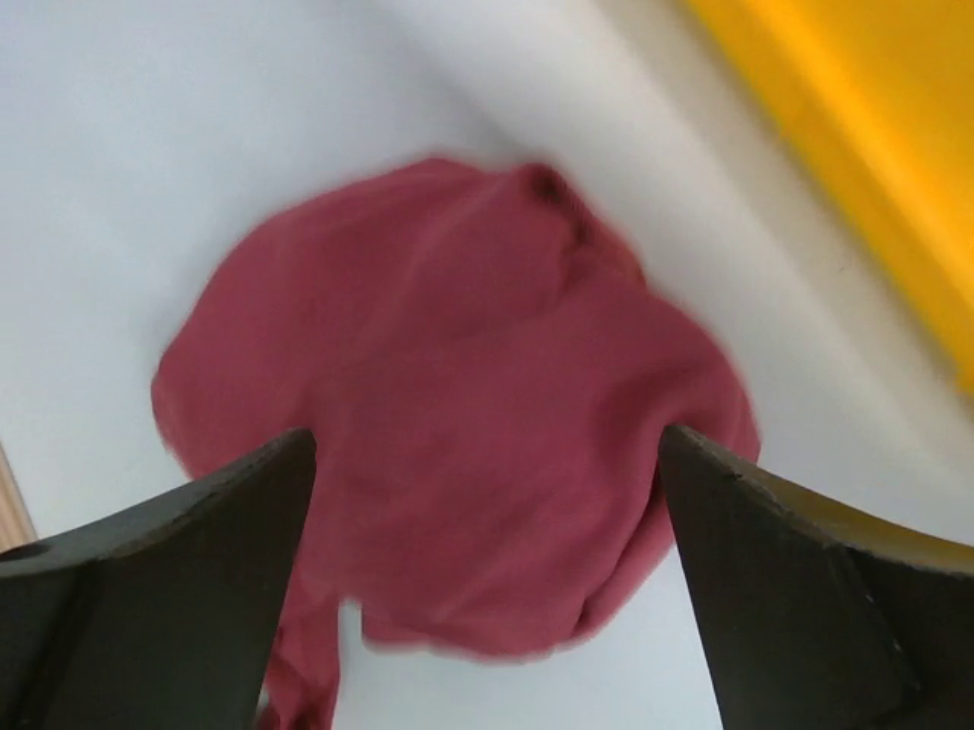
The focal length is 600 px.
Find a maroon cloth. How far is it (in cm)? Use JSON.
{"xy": [475, 350], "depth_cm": 21.2}
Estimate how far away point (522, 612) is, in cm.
20.8
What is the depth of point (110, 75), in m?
0.269
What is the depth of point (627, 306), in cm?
21.3
